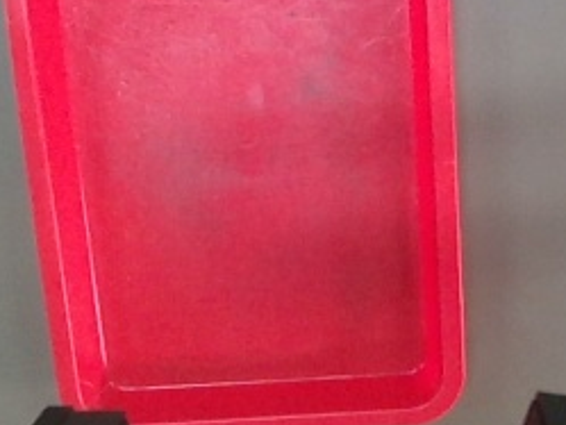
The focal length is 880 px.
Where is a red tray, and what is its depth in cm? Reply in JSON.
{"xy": [232, 76], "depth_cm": 56.1}
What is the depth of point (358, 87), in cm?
56.4
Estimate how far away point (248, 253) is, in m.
0.58
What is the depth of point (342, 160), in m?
0.57
